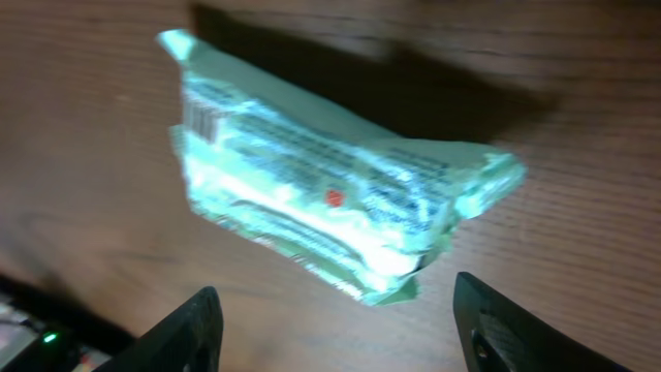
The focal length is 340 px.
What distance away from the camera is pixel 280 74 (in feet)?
0.417

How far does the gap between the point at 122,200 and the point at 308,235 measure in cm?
17.5

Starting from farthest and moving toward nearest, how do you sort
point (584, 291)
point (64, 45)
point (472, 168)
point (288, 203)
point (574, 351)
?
point (64, 45), point (584, 291), point (288, 203), point (472, 168), point (574, 351)

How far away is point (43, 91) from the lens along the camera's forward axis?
0.190 m

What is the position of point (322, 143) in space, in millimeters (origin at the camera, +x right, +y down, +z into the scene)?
(-1, -12, 99)

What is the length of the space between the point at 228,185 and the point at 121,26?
0.296 feet

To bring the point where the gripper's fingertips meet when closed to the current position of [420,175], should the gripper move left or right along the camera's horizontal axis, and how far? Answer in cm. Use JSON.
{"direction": "right", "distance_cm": 2.5}

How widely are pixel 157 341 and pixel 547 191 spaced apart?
0.401 feet

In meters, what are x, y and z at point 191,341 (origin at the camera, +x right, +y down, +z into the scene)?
(-0.031, 0.036, 0.076)

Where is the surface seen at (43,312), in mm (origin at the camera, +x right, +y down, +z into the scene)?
(-373, 168, 436)

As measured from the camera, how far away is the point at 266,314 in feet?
0.787

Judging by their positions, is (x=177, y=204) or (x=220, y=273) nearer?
(x=177, y=204)

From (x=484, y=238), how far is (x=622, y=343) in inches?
2.89

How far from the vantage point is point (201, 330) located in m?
0.081

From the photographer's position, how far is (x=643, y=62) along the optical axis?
0.085m

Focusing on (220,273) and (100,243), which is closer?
(220,273)

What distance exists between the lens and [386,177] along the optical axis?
0.302ft

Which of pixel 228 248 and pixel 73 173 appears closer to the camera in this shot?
pixel 228 248

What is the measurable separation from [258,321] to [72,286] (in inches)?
10.97

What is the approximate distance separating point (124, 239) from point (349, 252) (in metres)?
0.227

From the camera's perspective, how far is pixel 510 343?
0.065 metres

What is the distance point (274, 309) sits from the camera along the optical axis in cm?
23.2

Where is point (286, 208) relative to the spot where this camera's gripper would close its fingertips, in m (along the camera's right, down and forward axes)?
(-0.013, -0.027, 0.015)

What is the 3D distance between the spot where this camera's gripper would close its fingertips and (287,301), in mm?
133

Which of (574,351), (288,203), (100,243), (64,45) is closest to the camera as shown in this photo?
(574,351)

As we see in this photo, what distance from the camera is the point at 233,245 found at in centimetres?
20.5

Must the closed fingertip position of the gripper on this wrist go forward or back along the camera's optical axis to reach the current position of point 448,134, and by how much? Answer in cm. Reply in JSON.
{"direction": "forward", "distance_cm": 2.1}
